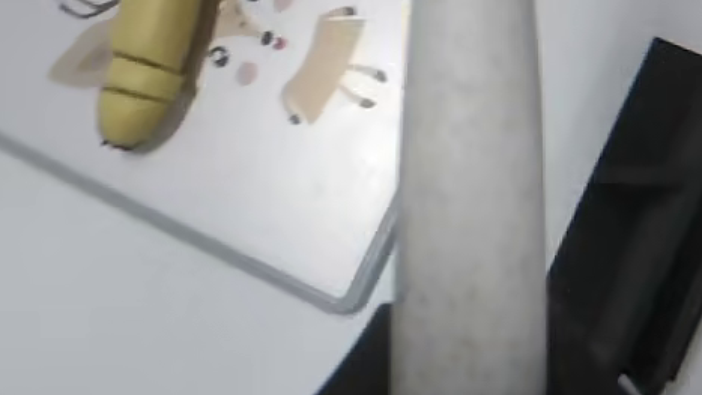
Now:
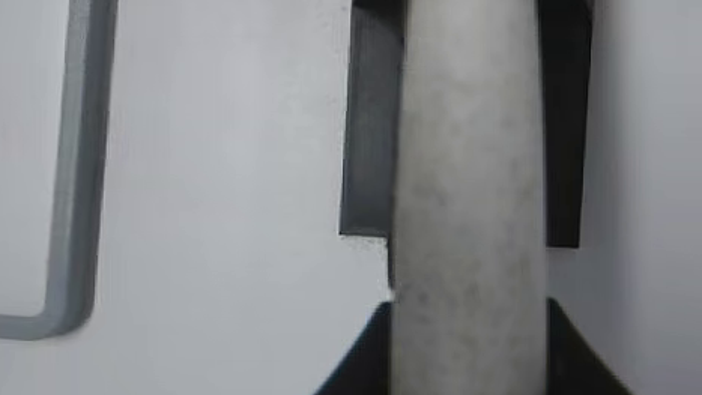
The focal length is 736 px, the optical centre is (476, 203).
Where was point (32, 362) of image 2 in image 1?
[321, 323]
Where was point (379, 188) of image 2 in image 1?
[563, 295]
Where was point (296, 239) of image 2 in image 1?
hidden
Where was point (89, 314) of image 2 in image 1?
[365, 307]
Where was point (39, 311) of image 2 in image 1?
[341, 296]
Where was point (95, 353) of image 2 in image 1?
[359, 332]
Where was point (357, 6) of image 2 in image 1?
[590, 185]
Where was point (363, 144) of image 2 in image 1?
[563, 266]
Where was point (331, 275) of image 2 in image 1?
hidden
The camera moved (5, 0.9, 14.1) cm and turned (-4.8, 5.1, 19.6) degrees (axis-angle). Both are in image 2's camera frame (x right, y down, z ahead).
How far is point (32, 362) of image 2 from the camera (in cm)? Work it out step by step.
Same point in image 1: (321, 323)
Lens distortion: small
Corrected for the turn = (321, 323) rotated by (4.8, -5.1, -19.6) degrees = (295, 320)
Shift in x = 295 - 32 = 263 px
Pixels from centre = 295 - 476 = -181 px
Depth = (focal length * move right - pixels from centre * move ahead) / shift = (736 * 5 - (-181) * 14.1) / 263 = (3680 - (-2552.1)) / 263 = 6232.1 / 263 = 23.7 cm
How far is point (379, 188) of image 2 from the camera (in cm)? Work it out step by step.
Same point in image 1: (563, 295)
Lens distortion: small
Corrected for the turn = (563, 295) rotated by (4.8, -5.1, -19.6) degrees = (513, 211)
Shift in x = 513 - 379 = 134 px
Pixels from centre = 513 - 476 = 37 px
Depth = (focal length * move right - pixels from centre * move ahead) / shift = (736 * 5 - 37 * 14.1) / 134 = (3680 - 521.7) / 134 = 3158.3 / 134 = 23.6 cm
